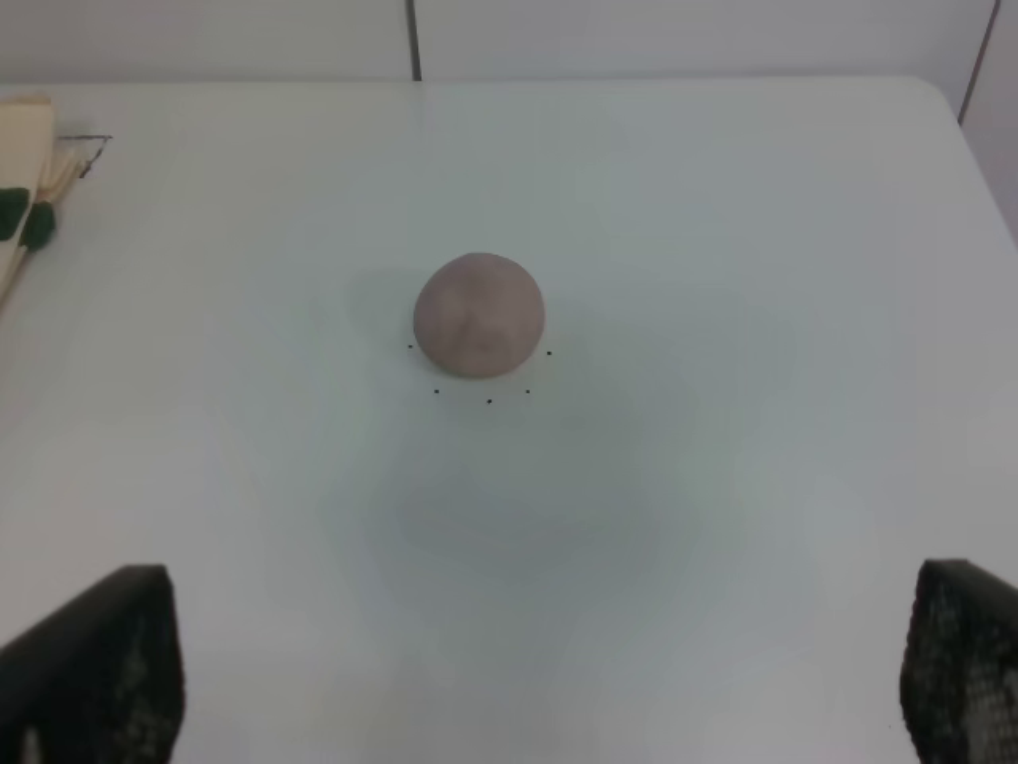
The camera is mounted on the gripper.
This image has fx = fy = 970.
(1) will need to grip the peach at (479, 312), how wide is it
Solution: The breadth of the peach at (479, 312) is about 66 millimeters.
